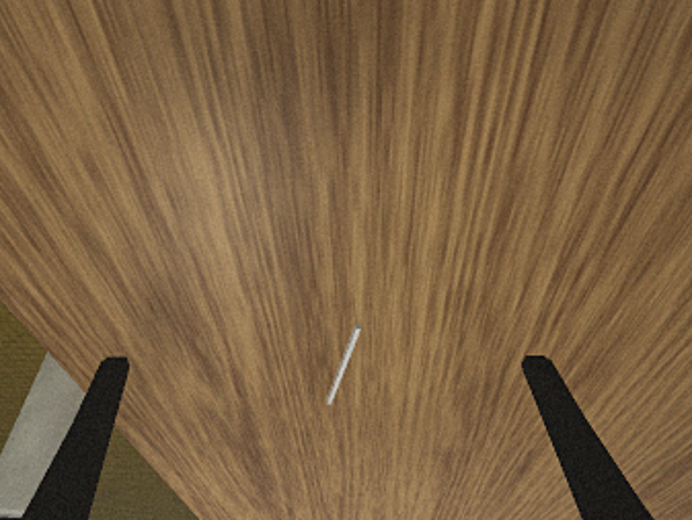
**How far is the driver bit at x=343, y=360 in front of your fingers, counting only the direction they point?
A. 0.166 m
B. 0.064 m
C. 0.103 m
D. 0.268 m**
B. 0.064 m

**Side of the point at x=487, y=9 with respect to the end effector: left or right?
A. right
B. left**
A. right

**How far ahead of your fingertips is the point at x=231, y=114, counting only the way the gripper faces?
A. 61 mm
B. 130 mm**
A. 61 mm

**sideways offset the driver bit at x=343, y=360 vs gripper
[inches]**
Right by 0.6 in

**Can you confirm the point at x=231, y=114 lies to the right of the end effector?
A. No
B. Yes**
A. No

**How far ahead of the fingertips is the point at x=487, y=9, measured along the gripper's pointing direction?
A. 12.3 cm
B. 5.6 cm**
B. 5.6 cm

